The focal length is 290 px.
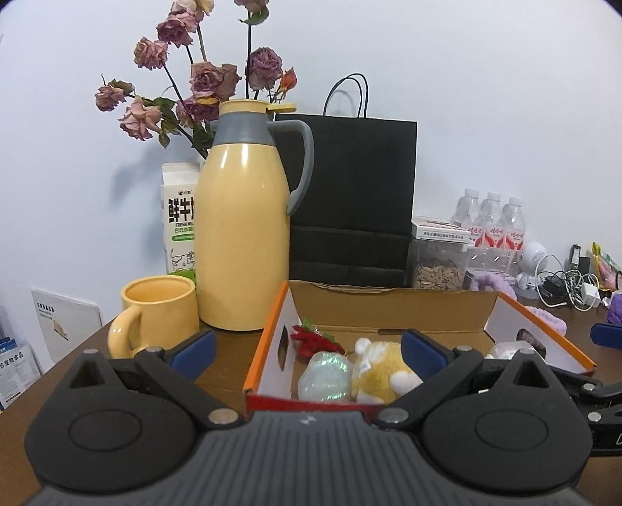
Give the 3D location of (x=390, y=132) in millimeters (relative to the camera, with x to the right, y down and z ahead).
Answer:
(136, -213, 442)

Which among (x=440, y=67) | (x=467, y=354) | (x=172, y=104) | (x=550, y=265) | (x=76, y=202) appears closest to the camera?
(x=467, y=354)

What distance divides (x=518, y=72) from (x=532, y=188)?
302mm

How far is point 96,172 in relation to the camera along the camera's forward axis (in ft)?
1.976

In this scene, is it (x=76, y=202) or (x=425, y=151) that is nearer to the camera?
(x=425, y=151)

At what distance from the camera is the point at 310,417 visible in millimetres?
60

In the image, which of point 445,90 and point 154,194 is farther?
point 154,194

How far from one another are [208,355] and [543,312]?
1.569 feet

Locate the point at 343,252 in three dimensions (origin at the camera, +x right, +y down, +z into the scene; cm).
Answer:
(5.9, -1.4, 50.1)

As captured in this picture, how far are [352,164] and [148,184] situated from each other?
47.9 cm

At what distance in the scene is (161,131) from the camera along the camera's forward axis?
1.315 ft

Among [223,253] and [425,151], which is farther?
[425,151]

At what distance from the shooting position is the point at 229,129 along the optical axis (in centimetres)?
34.1

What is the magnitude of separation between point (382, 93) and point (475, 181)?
0.278m

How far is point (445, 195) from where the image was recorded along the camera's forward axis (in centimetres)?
56.9

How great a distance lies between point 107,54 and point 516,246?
1.170m

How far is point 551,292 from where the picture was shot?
52.7cm

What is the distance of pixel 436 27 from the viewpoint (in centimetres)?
46.0

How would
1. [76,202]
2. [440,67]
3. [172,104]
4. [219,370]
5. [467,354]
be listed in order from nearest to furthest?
1. [467,354]
2. [219,370]
3. [172,104]
4. [440,67]
5. [76,202]

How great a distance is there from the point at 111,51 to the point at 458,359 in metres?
0.960

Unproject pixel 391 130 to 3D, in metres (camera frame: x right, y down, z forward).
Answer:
(0.138, -0.216, 0.440)

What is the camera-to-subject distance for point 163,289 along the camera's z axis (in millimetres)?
348

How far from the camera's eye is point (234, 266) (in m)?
0.357
